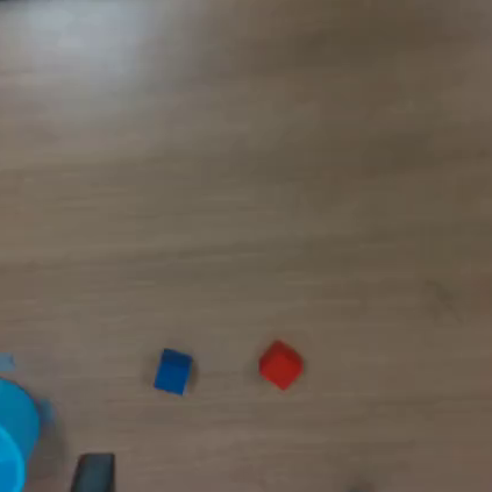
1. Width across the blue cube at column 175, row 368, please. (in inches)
Approximately 1.0 inches.
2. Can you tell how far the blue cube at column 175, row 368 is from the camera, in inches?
Estimated at 22.9 inches.
